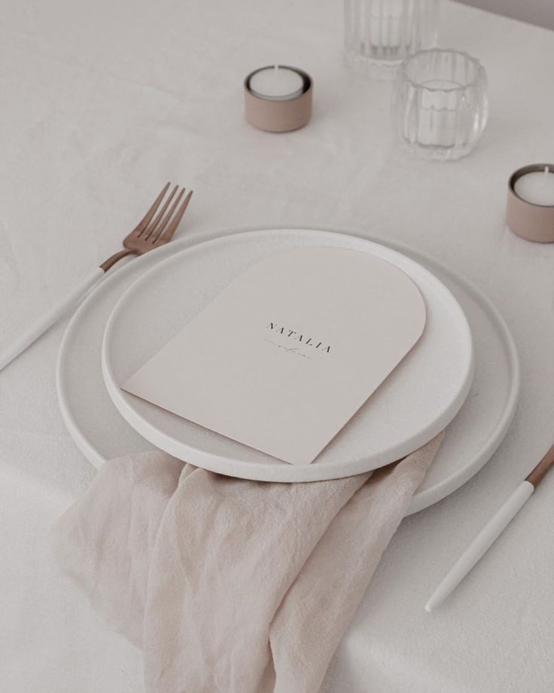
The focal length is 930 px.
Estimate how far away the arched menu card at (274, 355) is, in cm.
73.1
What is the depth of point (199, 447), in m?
0.723
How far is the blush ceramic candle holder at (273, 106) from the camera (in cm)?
107.3
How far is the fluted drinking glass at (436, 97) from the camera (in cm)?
102.1
